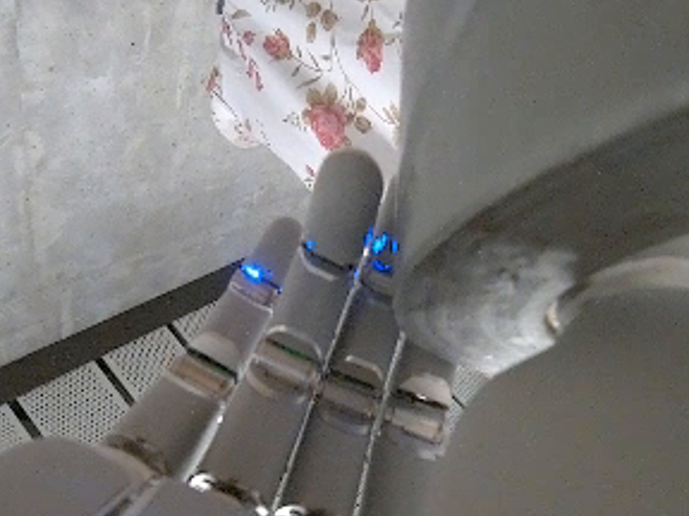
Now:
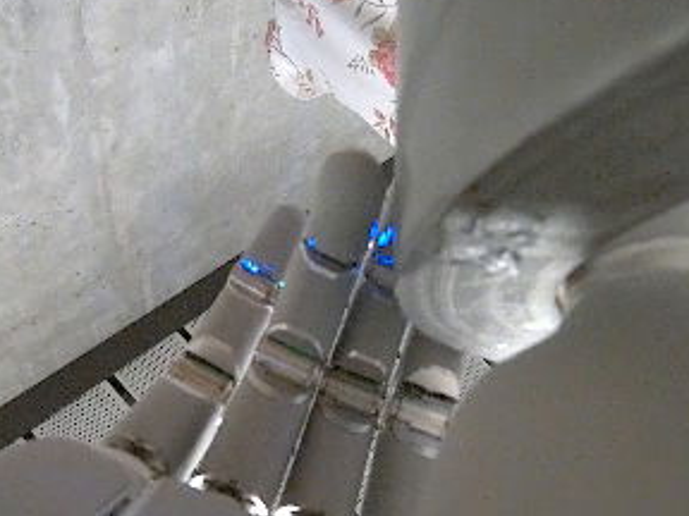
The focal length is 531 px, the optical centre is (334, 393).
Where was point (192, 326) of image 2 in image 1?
[111, 357]
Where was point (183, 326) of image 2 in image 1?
[100, 355]
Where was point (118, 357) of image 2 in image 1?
[25, 380]
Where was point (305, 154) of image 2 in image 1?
[247, 202]
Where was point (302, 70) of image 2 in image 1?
[241, 119]
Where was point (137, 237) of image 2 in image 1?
[59, 259]
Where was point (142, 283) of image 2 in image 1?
[60, 306]
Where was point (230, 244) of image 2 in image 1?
[161, 279]
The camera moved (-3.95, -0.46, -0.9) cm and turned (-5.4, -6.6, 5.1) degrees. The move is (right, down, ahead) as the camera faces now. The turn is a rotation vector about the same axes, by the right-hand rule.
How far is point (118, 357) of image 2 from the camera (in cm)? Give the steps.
Same point in image 1: (25, 380)
Lens distortion: small
With the camera's turn undone = (25, 380) rotated by (5.4, 6.6, -5.1) degrees = (99, 355)
Parallax in x = 99 - 118 = -19 px
Pixels from centre = 99 - 334 = -235 px
Depth = (focal length × move right - pixels from centre × move ahead) / parallax = (531 × (-3.95) - (-235) × (-0.9)) / (-19) = (-2097.45 - 211.5) / (-19) = -2308.95 / (-19) = 121.5 cm
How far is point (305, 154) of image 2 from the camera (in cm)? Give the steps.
Same point in image 1: (247, 202)
Lens distortion: small, but non-square pixels can throw off triangulation
Estimated depth ≈ 136.0 cm
